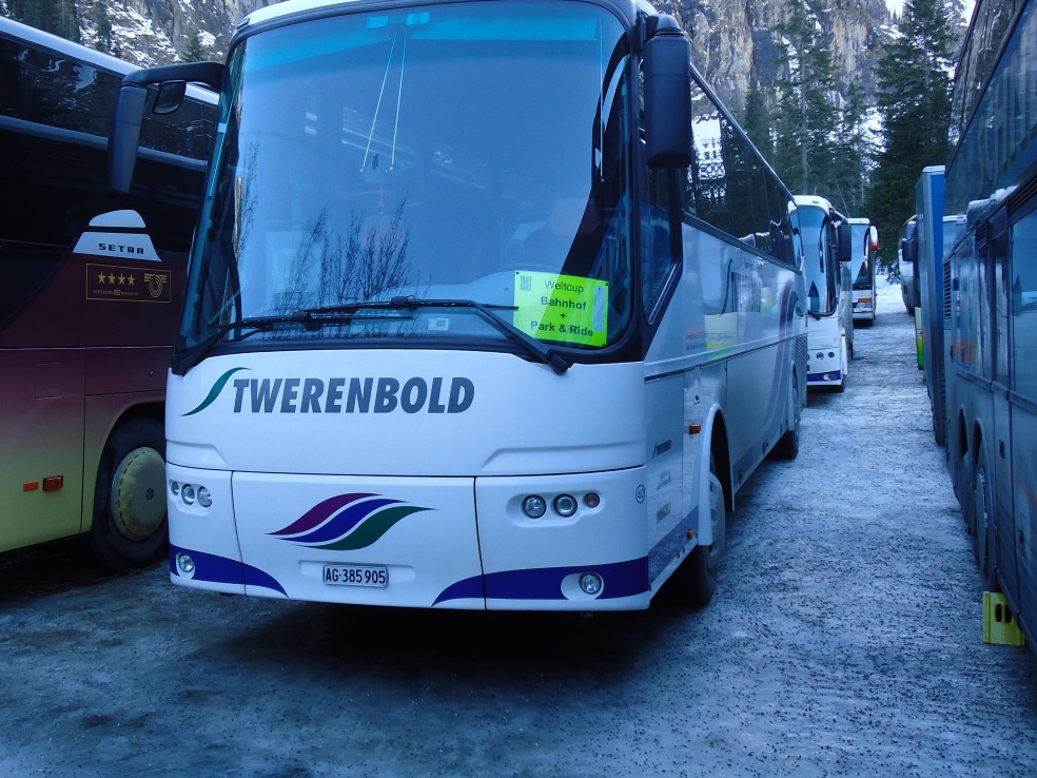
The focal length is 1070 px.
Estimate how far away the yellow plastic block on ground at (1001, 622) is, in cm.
543.8
